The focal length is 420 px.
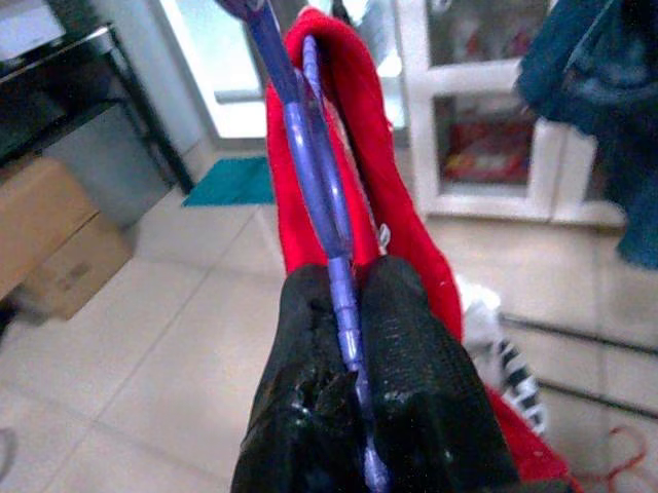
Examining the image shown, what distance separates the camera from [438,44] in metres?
0.937

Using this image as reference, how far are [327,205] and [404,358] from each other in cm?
3.2

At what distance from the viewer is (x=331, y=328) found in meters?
0.071

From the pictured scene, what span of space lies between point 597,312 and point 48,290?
4.079 feet

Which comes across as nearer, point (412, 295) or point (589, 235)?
point (412, 295)

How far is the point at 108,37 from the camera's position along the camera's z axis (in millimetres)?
1251

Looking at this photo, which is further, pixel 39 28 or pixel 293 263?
pixel 39 28

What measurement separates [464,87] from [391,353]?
3.278ft

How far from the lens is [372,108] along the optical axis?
0.133m

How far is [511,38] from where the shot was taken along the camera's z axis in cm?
90.1

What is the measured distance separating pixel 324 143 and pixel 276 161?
0.025 m

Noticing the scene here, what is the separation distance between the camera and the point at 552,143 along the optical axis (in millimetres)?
915

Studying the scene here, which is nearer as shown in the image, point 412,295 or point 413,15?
point 412,295

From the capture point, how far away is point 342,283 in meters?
0.076

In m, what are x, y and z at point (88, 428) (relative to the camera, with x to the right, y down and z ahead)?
(-0.502, 0.392, 0.868)

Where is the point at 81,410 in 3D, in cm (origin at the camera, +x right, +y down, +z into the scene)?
(-52.8, 36.1, 88.7)

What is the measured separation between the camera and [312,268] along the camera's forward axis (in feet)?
0.285

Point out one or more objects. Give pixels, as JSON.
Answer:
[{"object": "purple plastic hanger", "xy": [314, 174]}]
